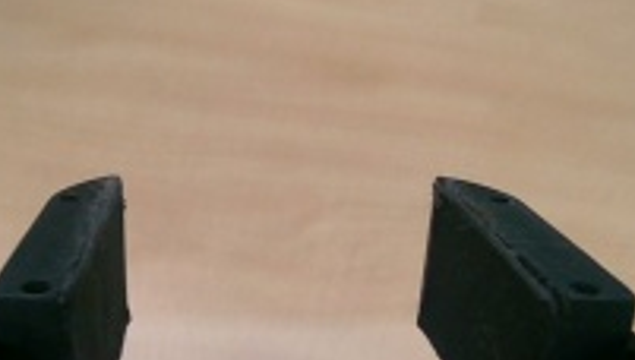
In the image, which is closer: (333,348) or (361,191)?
(333,348)

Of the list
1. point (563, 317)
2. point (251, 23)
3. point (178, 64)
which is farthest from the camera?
point (251, 23)

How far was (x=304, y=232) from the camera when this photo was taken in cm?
20.8

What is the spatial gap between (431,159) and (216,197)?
0.07m

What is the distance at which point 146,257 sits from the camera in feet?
0.63

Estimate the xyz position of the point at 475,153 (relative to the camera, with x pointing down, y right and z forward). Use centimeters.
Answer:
(-0.9, 5.2, 24.3)

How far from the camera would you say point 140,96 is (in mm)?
242

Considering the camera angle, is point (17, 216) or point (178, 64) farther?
point (178, 64)

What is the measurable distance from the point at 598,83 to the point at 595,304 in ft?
0.74

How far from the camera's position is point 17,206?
0.20m

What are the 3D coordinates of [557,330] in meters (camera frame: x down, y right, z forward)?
(0.016, 0.025, 0.077)

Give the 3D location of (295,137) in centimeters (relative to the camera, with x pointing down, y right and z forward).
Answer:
(-1.4, -0.8, 23.7)

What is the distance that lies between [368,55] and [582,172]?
0.09 meters

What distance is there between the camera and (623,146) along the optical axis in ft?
0.84

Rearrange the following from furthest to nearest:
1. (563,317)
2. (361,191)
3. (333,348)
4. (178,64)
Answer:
(178,64)
(361,191)
(333,348)
(563,317)

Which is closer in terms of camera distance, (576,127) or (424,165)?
(424,165)

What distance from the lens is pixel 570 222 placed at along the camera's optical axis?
0.23 metres

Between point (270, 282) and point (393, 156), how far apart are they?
0.07 metres

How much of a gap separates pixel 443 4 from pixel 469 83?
2.18 inches

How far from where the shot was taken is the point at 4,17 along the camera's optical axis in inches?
10.51

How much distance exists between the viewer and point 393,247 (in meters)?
0.21

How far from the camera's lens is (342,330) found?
0.608 ft

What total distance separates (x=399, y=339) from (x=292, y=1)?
16.8cm
